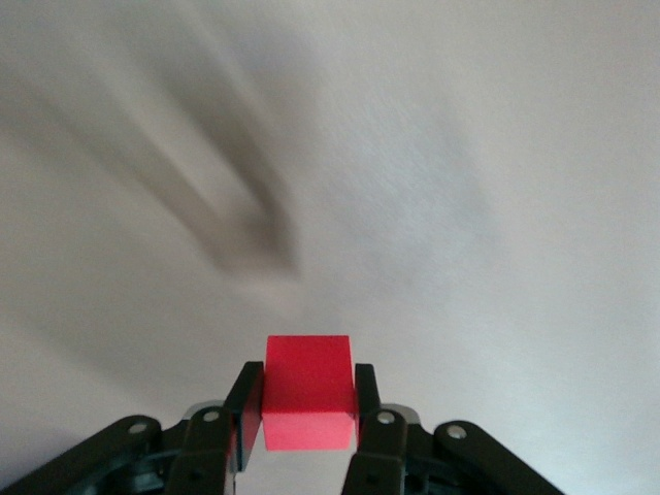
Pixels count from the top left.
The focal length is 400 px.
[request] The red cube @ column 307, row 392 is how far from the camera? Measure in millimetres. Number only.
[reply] 147
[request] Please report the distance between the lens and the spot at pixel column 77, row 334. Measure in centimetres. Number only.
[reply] 22.4
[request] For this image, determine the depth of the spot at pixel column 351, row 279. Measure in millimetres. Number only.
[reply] 223
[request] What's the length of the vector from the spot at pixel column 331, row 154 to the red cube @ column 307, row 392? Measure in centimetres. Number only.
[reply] 10.1
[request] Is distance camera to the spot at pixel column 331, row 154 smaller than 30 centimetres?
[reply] Yes
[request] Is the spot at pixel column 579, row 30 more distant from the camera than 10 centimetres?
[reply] Yes
